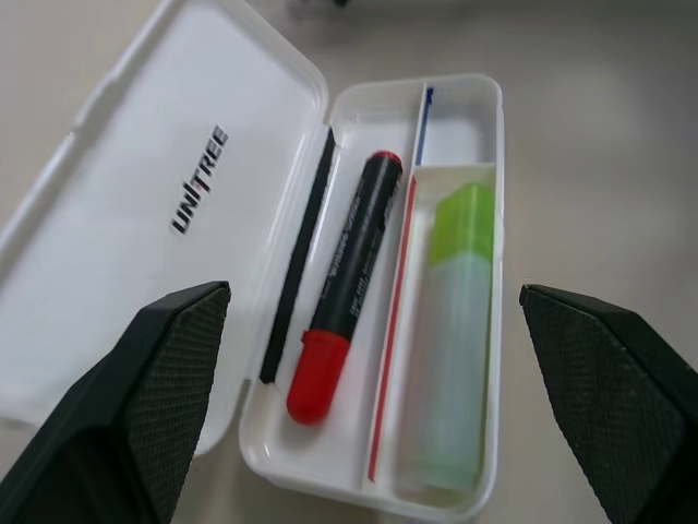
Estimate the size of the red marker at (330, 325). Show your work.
True size ≈ 11.1 cm
Edges: (300, 423), (386, 152)
Apparent size = sqrt((386 - 300)^2 + (423 - 152)^2) = 284 px
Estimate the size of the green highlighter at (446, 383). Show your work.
True size ≈ 10.2 cm
Edges: (441, 488), (457, 190)
Apparent size = sqrt((457 - 441)^2 + (488 - 190)^2) = 298 px
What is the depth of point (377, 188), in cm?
17.3
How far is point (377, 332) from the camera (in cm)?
15.6
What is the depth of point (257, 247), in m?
0.17
